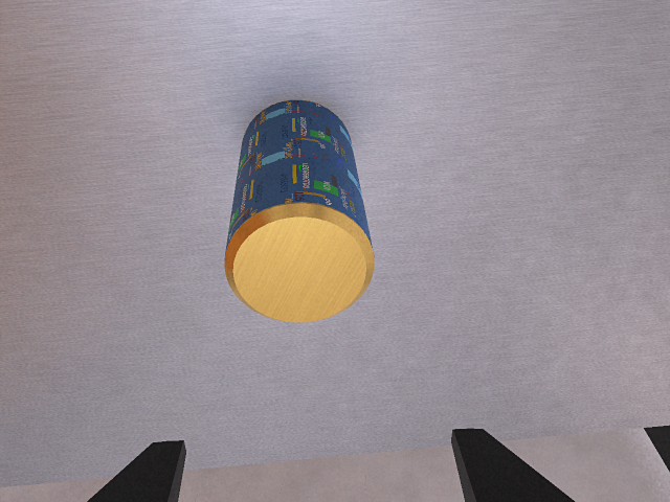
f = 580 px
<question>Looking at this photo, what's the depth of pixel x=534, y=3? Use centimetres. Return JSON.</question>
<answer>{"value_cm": 31.2}</answer>
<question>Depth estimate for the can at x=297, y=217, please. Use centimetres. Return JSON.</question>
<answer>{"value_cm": 23.8}</answer>
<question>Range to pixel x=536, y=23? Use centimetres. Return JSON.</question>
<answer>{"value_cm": 31.9}</answer>
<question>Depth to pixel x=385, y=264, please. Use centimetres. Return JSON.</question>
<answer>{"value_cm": 40.9}</answer>
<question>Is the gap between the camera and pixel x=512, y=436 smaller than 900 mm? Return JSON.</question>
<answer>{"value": true}</answer>
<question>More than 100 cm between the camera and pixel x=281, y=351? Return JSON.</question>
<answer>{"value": false}</answer>
